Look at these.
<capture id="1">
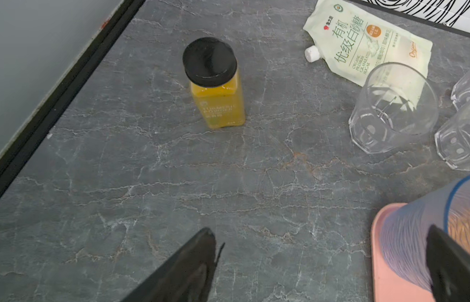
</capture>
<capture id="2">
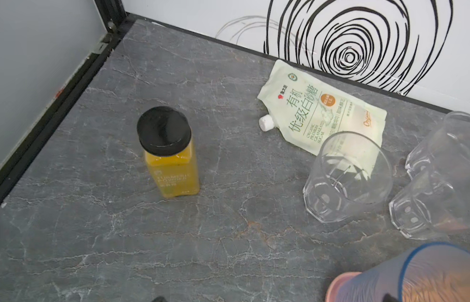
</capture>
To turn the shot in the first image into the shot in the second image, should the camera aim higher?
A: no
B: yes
B
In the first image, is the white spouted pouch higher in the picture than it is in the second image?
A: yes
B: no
A
